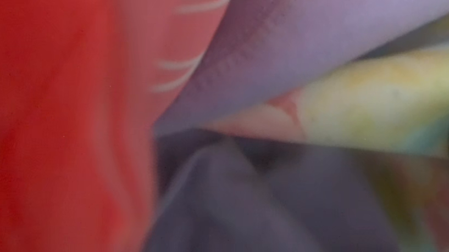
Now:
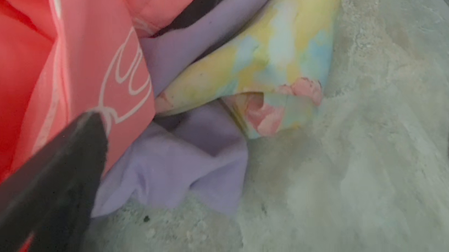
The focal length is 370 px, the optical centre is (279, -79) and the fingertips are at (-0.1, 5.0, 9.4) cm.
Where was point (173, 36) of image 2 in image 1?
out of view
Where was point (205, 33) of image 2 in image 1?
[403, 4]
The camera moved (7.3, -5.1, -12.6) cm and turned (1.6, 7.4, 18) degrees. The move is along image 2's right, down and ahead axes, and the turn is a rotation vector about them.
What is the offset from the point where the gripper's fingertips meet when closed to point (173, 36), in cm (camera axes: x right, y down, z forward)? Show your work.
Same point in image 1: out of view, so can't triangulate
Estimated depth ≈ 22.4 cm
Right of the camera ≈ -6.4 cm
Down from the camera ≈ 6.5 cm
Offset = (right, down, depth) - fingertips = (-6.4, 6.5, 22.4) - (-0.1, 5.0, 9.4) = (-6.3, 1.5, 13.0) cm
Between the fingers? no
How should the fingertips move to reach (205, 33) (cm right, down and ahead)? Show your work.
Same point in image 1: (403, 4)
Lens distortion: small
With the camera's turn undone = (403, 4) rotated by (-1.6, -7.4, -18) degrees = (373, -22)
Parallax in x = 373 - 205 = 168 px
Pixels from centre = 373 - 279 = 94 px
Depth = (focal length × move right - pixels from centre × move ahead) / parallax = (370 × 7.3 - 94 × (-12.6)) / 168 = (2701 - (-1184.4)) / 168 = 3885.4 / 168 = 23.1 cm
Right of the camera ≈ -4.6 cm
Down from the camera ≈ 6.5 cm
Offset = (right, down, depth) - fingertips = (-4.6, 6.5, 23.1) - (-0.1, 5.0, 9.4) = (-4.5, 1.5, 13.7) cm
Between the fingers? no
